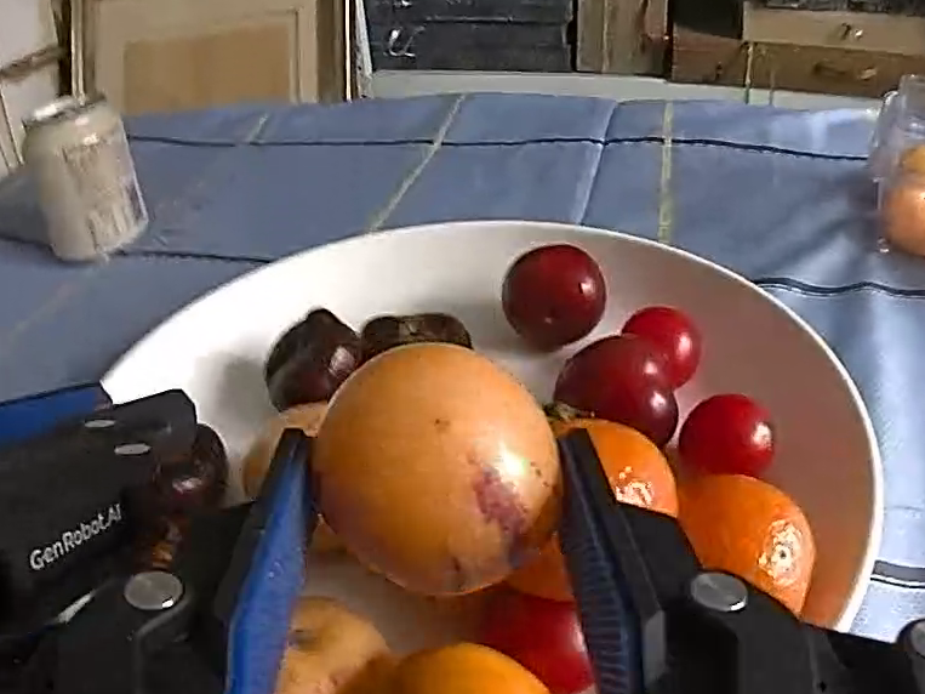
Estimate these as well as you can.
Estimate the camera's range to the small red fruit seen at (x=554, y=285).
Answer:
27.4 centimetres
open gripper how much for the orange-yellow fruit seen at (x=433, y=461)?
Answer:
3.9 centimetres
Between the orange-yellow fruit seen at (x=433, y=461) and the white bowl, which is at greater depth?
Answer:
the white bowl
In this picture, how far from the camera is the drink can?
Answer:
37.9 centimetres
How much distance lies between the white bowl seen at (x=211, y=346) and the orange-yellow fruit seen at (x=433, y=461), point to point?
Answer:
20.0 centimetres
